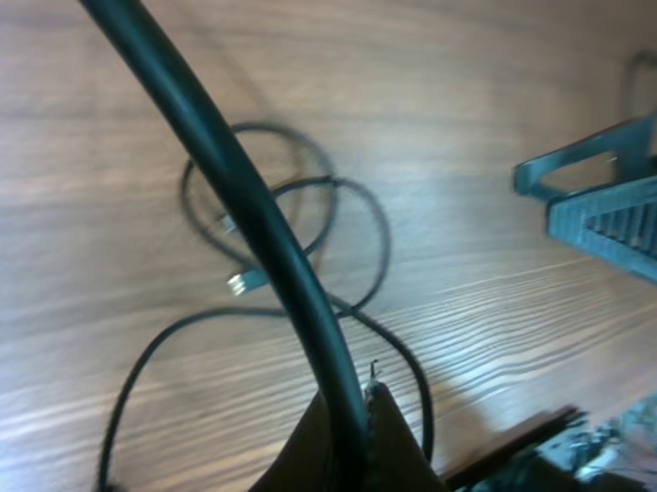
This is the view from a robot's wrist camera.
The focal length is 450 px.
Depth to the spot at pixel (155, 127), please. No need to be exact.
approx. 0.31 metres

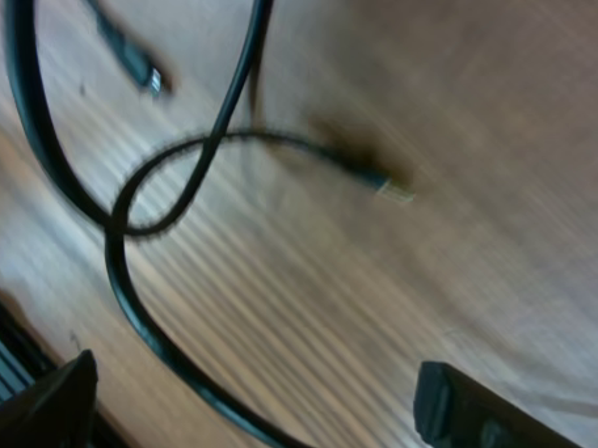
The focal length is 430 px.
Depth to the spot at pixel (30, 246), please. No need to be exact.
approx. 0.26 metres

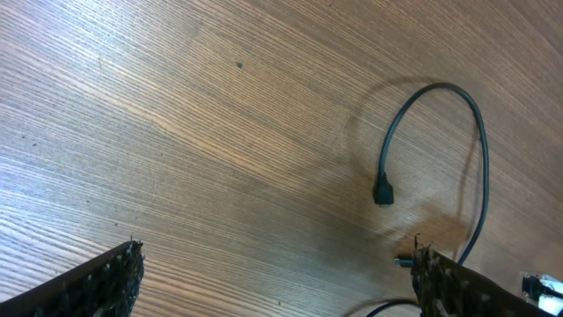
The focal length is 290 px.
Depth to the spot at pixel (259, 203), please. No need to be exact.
approx. 0.29 metres

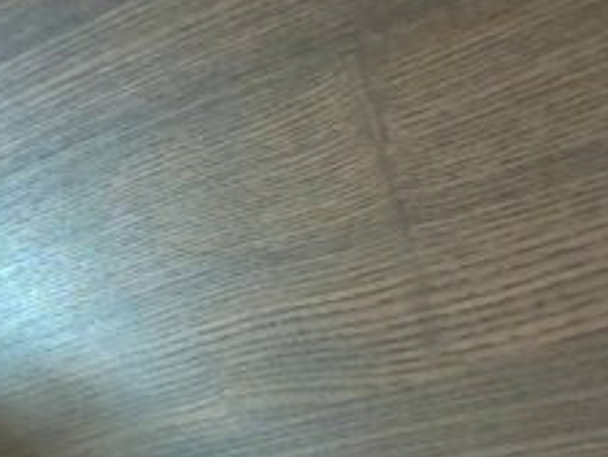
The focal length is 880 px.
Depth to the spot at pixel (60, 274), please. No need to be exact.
approx. 0.31 metres

